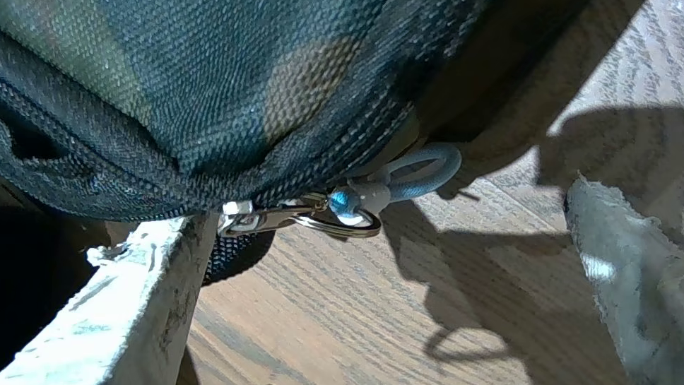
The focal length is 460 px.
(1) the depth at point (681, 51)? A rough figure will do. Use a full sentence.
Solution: Measured from the camera, point (681, 51) is 19 cm away.
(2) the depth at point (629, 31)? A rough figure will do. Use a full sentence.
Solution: Measured from the camera, point (629, 31) is 20 cm away.
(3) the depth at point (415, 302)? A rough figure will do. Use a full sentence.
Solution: Measured from the camera, point (415, 302) is 25 cm away.
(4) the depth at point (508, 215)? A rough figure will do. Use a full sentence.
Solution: Measured from the camera, point (508, 215) is 23 cm away.
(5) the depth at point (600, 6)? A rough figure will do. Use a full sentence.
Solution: Measured from the camera, point (600, 6) is 20 cm away.
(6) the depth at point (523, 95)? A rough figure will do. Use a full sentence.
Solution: Measured from the camera, point (523, 95) is 22 cm away.
